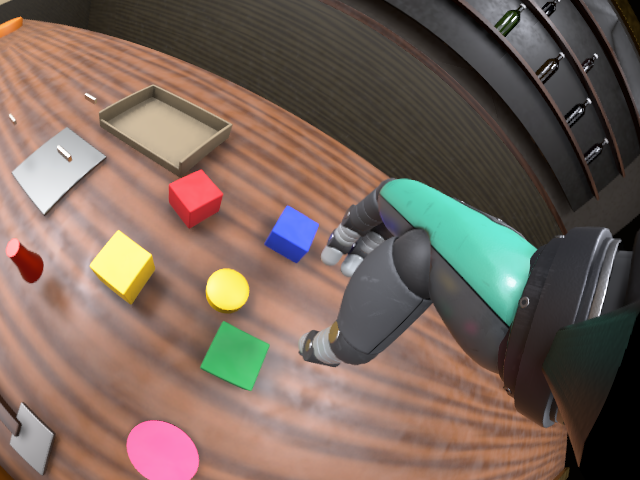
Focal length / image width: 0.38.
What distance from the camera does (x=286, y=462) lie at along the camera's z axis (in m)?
0.20

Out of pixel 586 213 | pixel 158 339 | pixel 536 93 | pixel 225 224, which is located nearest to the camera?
pixel 158 339

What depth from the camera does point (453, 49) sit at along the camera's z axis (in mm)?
948

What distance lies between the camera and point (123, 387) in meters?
0.16

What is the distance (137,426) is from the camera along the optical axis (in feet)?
0.48

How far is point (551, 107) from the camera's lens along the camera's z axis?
0.87 m

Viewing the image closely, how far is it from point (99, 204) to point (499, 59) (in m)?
1.80

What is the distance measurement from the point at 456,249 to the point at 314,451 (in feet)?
0.99

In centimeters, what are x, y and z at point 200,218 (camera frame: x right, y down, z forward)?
(-16.2, -2.9, 30.3)

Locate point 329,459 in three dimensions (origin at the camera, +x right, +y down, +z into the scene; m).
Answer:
(0.012, 0.278, 0.221)

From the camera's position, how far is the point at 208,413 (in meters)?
0.20

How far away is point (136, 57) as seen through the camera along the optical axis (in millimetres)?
423

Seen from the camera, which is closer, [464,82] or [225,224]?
[225,224]

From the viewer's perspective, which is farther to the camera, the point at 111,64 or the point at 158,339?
the point at 111,64

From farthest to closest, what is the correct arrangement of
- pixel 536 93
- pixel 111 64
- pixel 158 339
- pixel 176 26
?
pixel 176 26 > pixel 536 93 > pixel 111 64 > pixel 158 339

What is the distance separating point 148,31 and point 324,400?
282.5cm

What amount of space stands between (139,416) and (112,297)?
0.14 meters

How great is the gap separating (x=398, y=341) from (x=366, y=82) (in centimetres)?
160.7

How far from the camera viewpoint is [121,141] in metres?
0.30

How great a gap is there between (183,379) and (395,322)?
0.24 metres

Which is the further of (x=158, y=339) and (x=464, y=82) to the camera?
(x=464, y=82)

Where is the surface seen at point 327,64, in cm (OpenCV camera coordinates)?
(5.1, -118.8, 135.9)

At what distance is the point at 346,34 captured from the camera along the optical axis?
117.1 centimetres
